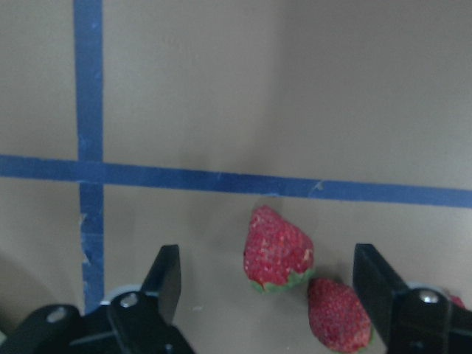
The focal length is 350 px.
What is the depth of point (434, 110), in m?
0.152
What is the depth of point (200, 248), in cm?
16.4
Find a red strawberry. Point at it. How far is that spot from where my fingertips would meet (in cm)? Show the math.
Where the fingertips would meet: at (266, 259), depth ≈ 15.9 cm
Red strawberry: at (279, 250), depth ≈ 14.2 cm
Ahead = object depth - fingertip depth = 14.2 - 15.9 = -1.7 cm
Right of the fingertips ≈ 0.4 cm
Down from the fingertips ≈ -0.8 cm
Straight-line distance = sqrt(ahead^2 + right^2 + down^2) = sqrt((-1.7)^2 + 0.4^2 + (-0.8)^2) = 1.9 cm
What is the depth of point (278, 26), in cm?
13.0
